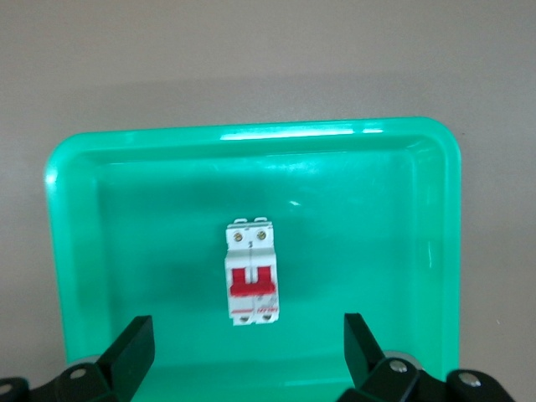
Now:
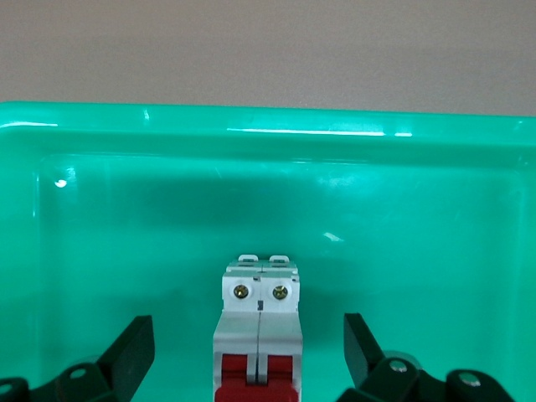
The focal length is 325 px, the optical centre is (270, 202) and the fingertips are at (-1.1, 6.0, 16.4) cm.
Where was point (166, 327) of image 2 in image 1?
[189, 273]
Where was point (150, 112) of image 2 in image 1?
[168, 133]
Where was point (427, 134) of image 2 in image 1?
[347, 132]
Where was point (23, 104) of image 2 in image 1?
[84, 135]
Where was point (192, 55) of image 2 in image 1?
[190, 90]
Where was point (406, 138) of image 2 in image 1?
[334, 135]
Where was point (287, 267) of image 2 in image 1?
[265, 222]
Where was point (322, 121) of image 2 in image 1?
[280, 129]
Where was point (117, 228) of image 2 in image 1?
[151, 210]
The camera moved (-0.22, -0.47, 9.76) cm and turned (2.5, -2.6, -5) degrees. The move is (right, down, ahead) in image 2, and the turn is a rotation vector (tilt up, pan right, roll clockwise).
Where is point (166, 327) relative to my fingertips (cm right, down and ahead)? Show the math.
Match in image 1: (189, 273)
Lens distortion: small
With the camera's turn undone = (189, 273) rotated by (-2.5, 2.6, 5) degrees = (197, 280)
Shift in y = 280 - 327 = -47 px
Pixels from centre = 280 - 202 = 78 px
Depth = (focal length · move down - pixels from centre · move ahead) / shift = (325 · (-0.47) - 78 · 9.76) / (-47) = (-152.75 - 761.28) / (-47) = -914.03 / (-47) = 19.4 cm
Right of the camera = (x - centre x) · depth / focal length = (166 - 270) · 19.4 / 325 = -6.2 cm
Down from the camera = (y - centre y) · depth / focal length = (327 - 202) · 19.4 / 325 = 7.5 cm
Offset = (right, down, depth) - fingertips = (-6.2, 7.5, 19.4) - (-1.1, 6.0, 16.4) = (-5.1, 1.5, 3.0) cm
Between the fingers? no
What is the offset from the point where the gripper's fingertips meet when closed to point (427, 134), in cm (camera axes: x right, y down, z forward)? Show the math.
Match in image 1: (347, 132)
Lens distortion: small
With the camera's turn undone = (347, 132) rotated by (-2.5, 2.6, 5) degrees = (367, 154)
Shift in x = 367 - 427 = -60 px
Pixels from centre = 367 - 270 = 97 px
Depth = (focal length · move right - pixels from centre · move ahead) / shift = (325 · (-0.22) - 97 · 9.76) / (-60) = (-71.5 - 946.72) / (-60) = -1018.22 / (-60) = 17.0 cm
Right of the camera = (x - centre x) · depth / focal length = (427 - 270) · 17.0 / 325 = 8.2 cm
Down from the camera = (y - centre y) · depth / focal length = (134 - 202) · 17.0 / 325 = -3.6 cm
Offset = (right, down, depth) - fingertips = (8.2, -3.6, 17.0) - (-1.1, 6.0, 16.4) = (9.3, -9.6, 0.6) cm
Between the fingers? no
